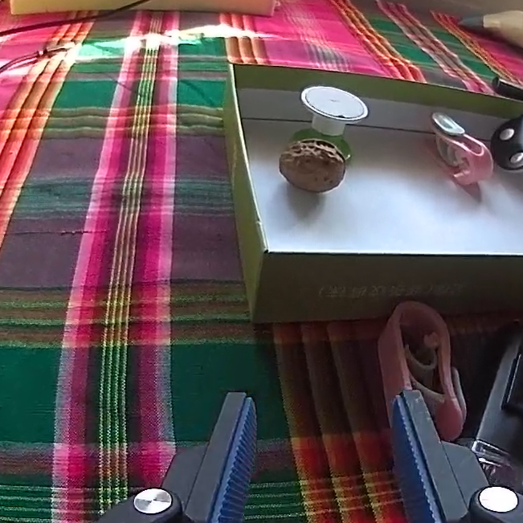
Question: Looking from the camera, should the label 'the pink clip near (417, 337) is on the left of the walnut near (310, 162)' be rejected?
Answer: yes

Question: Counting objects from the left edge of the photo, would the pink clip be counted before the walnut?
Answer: no

